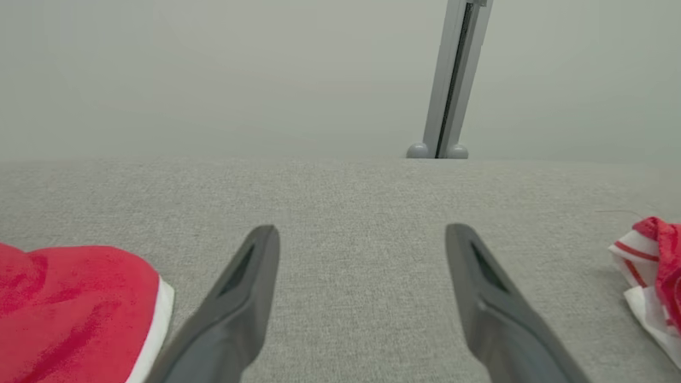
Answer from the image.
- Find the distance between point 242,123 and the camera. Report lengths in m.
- That's 0.699 meters.
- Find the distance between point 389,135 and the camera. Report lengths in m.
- That's 0.735 meters.
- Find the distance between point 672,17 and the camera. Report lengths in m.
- That's 0.654 meters.
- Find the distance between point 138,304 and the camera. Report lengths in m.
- That's 0.202 meters.
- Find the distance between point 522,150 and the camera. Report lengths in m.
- That's 0.770 meters.
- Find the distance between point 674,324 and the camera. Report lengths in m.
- That's 0.192 meters.
